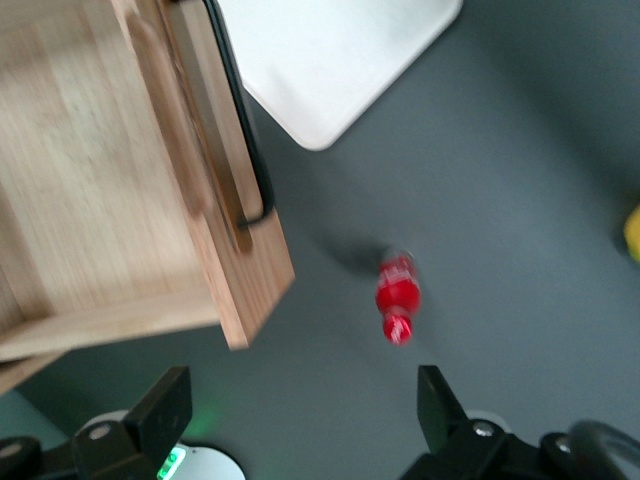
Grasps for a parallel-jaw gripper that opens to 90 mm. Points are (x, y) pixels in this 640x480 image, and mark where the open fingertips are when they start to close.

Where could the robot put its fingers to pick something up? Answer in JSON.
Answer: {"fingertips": [[366, 323], [423, 297]]}

